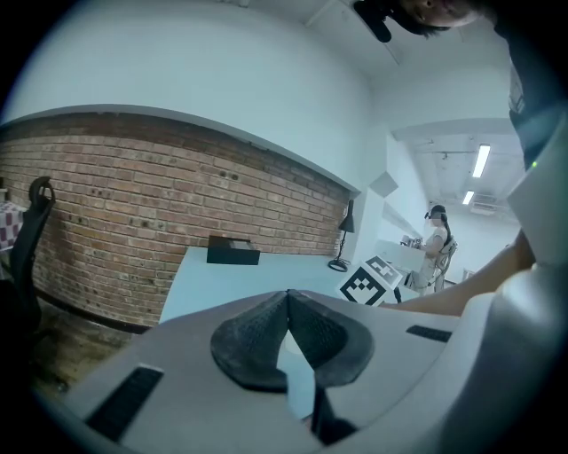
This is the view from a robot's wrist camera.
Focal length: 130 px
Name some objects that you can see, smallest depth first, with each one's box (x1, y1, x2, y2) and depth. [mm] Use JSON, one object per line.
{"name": "black box", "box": [207, 235, 260, 265], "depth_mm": 574}
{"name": "black desk lamp", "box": [327, 200, 354, 272], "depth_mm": 876}

